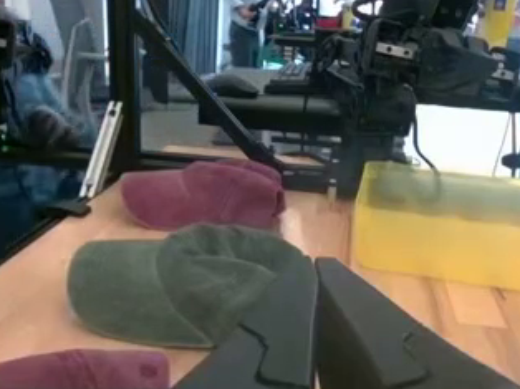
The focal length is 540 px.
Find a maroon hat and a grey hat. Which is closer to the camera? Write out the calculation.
Maroon hat: at (227, 192), depth ≈ 63.5 cm
Grey hat: at (164, 293), depth ≈ 41.7 cm
Compare the depths: 41.7 < 63.5
Answer: grey hat
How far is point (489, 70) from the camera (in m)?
0.54
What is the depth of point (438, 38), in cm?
54.4
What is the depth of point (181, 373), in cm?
37.2
